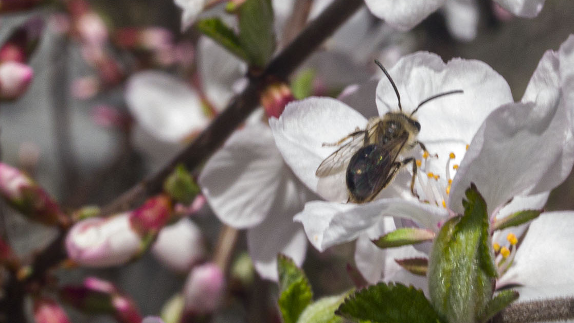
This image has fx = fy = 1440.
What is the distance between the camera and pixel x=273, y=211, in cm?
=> ~13.3 cm
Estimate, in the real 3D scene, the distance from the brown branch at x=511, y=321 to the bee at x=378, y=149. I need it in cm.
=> ~1.8 cm
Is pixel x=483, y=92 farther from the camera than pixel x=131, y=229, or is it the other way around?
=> pixel x=131, y=229
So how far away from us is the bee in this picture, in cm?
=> ~10.5 cm
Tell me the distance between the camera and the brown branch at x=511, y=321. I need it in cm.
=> ~9.5 cm
